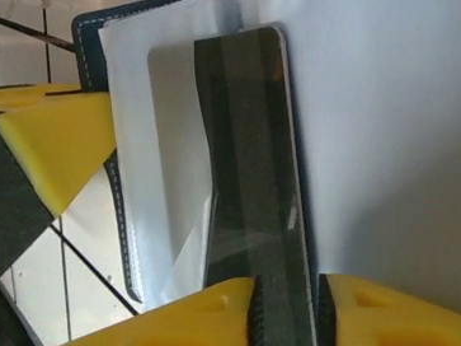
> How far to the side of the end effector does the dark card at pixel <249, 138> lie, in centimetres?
left: 0.9 centimetres
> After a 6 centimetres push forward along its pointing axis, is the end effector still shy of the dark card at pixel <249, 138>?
no
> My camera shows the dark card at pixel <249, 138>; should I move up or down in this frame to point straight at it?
up
